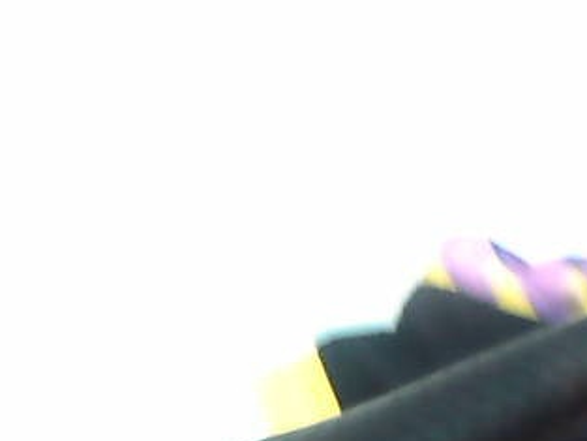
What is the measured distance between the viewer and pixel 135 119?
0.860 feet

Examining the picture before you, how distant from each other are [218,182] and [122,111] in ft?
0.117

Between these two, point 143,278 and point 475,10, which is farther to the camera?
point 475,10

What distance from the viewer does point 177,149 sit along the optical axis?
0.857 ft

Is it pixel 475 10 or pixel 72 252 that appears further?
pixel 475 10

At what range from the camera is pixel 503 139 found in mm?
287

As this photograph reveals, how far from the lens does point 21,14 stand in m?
0.268

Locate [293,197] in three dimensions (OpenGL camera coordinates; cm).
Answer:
(0.0, 0.7, -26.3)

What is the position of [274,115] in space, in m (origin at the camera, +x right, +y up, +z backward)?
(-0.006, 0.033, -0.273)

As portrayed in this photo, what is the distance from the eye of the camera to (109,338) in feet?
0.776

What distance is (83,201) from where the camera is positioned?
0.249 metres

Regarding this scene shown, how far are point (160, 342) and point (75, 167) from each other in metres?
0.057

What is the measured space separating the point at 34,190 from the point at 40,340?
4.4cm

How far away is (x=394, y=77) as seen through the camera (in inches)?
11.32

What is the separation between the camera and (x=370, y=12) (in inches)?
11.62

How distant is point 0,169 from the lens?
24.8cm

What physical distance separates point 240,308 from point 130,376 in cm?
3.6

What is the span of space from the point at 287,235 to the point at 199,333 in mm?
40

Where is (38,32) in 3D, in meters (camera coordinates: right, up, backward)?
(-0.077, 0.057, -0.267)

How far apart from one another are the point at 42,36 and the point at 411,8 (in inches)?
4.85
